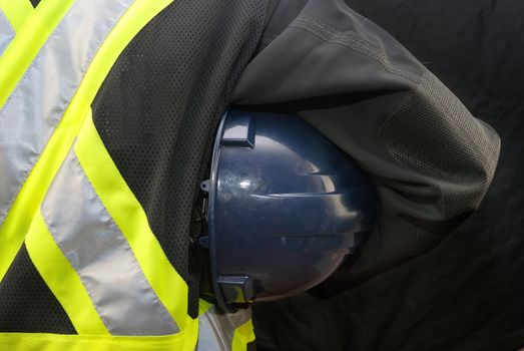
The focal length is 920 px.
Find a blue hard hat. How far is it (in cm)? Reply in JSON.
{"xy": [281, 208], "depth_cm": 100.0}
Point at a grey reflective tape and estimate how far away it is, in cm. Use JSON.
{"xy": [101, 256], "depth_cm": 90.8}
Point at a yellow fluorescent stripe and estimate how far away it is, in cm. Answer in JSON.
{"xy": [130, 222], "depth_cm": 91.0}
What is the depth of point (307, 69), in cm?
97.3
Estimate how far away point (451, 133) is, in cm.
97.8
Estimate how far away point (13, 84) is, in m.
0.908
